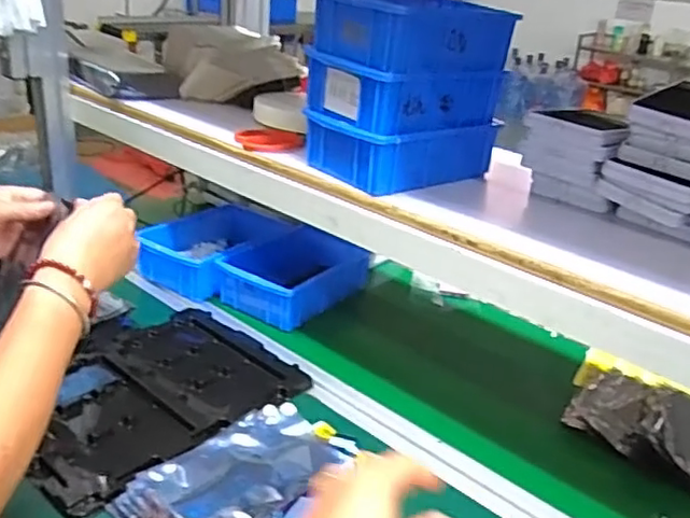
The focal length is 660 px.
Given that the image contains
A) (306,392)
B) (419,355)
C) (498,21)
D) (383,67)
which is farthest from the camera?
(419,355)

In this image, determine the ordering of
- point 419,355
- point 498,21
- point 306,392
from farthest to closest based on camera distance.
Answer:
point 419,355 → point 306,392 → point 498,21

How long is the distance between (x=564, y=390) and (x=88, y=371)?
0.539m

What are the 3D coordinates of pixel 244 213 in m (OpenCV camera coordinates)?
(-0.150, -0.069, 0.995)

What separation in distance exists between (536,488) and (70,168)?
0.790 m

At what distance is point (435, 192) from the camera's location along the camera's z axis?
0.737m

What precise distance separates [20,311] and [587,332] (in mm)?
455

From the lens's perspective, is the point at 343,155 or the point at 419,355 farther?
the point at 419,355

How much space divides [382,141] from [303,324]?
0.327 m

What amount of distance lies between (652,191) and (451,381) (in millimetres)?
349

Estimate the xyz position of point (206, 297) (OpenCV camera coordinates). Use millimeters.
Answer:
(-184, 51, 892)

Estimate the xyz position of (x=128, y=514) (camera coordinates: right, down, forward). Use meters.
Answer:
(-0.174, 0.205, 0.553)

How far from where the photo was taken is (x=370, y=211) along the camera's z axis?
65.2 cm

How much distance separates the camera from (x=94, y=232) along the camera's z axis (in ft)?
1.957

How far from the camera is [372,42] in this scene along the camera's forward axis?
23.49 inches

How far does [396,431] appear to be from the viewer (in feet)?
2.254

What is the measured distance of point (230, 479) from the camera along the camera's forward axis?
1.828 feet

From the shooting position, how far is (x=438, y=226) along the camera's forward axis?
1.988 ft

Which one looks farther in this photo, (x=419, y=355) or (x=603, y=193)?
(x=419, y=355)

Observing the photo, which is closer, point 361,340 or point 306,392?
point 306,392

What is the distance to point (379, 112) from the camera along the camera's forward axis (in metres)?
0.613

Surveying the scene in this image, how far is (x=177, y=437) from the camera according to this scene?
66.7cm

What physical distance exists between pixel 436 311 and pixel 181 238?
0.390 metres
